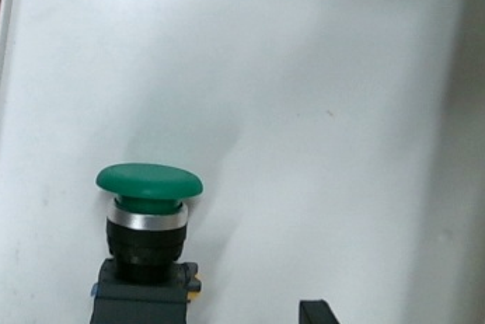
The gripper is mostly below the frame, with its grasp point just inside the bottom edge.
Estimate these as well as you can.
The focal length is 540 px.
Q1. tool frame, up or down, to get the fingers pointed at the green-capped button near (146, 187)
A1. Up.

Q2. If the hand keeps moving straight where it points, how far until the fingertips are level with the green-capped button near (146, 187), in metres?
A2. 0.021 metres.

